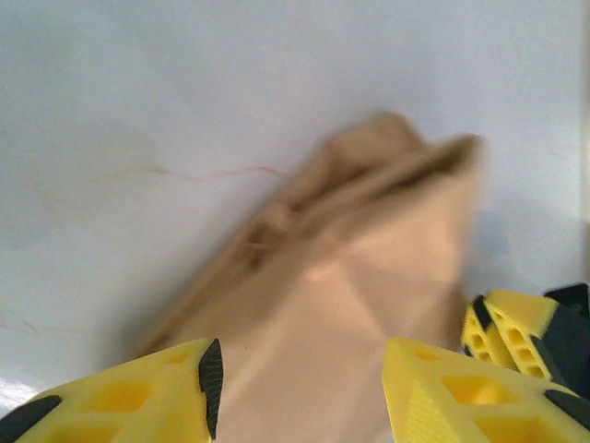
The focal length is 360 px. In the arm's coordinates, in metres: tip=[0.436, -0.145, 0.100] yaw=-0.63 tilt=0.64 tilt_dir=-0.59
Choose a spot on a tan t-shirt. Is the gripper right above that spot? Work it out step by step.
Tan t-shirt: at (369, 277)
Spot straight below the gripper: (183, 240)
Error right in the picture ~ 0.076 m
Error up in the picture ~ -0.030 m
Picture right, in the arm's axes = (cos(yaw), sin(yaw)) = (cos(-0.63), sin(-0.63)) = (0.808, -0.589)
Picture up, in the arm's axes = (-sin(yaw), cos(yaw)) = (0.589, 0.808)
Move = error right * picture right + error up * picture up = 0.076 * (0.808, -0.589) + (-0.030) * (0.589, 0.808) = (0.044, -0.069) m
New position = tip + move = (0.436, -0.145) + (0.044, -0.069) = (0.480, -0.214) m
Length of the move = sqrt(0.044**2 + (-0.069)**2) = 0.082 m
Lined up (within 0.02 m)? 0.082 >= 0.02, so no
